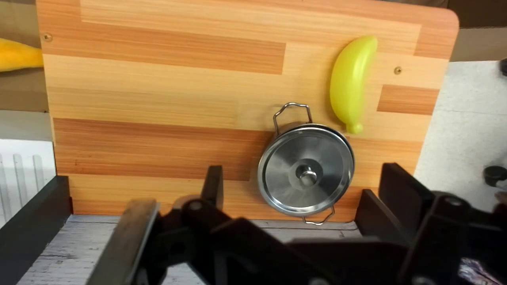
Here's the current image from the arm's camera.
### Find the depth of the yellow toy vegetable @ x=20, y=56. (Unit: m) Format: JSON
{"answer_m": 0.332}

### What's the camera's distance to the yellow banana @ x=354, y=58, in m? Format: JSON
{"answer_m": 0.272}

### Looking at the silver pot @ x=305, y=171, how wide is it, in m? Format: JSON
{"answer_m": 0.098}

